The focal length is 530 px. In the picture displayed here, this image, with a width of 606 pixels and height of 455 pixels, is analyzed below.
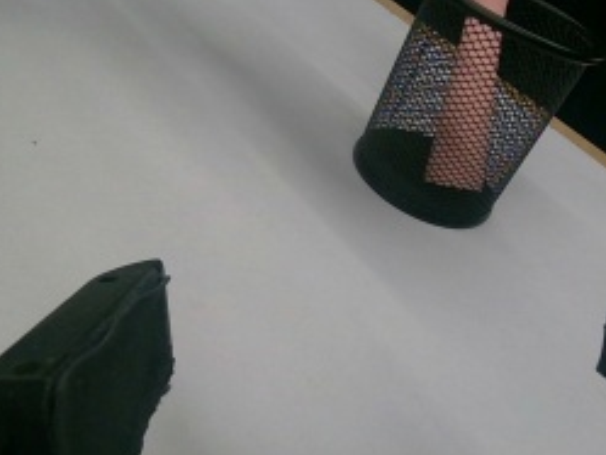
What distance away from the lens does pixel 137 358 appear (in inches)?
3.03

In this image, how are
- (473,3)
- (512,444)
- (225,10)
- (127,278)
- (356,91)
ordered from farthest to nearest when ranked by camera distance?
(225,10) > (356,91) > (473,3) > (512,444) > (127,278)

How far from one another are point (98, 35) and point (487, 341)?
0.258 metres

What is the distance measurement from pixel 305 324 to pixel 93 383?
12.6 cm

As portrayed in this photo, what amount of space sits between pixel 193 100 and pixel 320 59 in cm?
13.2

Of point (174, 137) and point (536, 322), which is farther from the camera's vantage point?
point (174, 137)

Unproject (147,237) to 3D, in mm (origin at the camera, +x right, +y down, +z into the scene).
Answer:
(-56, 4, 197)

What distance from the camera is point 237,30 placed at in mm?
371

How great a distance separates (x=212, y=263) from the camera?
0.645 ft

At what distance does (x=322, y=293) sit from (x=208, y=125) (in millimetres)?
113

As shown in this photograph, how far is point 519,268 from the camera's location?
25.7cm

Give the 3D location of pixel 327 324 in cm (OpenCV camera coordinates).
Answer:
(0.9, 3.5, 19.0)

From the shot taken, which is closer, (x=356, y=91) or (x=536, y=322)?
(x=536, y=322)

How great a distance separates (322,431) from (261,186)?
4.71 inches

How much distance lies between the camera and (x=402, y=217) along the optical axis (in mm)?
259

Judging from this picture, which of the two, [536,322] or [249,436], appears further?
[536,322]

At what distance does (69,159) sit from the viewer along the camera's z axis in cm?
21.7

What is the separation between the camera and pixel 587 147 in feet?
1.555

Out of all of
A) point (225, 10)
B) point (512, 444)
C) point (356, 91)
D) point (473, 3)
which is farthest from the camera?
point (225, 10)

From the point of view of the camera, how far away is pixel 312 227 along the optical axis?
0.231 m

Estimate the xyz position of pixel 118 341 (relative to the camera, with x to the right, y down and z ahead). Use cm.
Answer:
(-2.4, 1.5, 7.1)

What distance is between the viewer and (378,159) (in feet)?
0.875
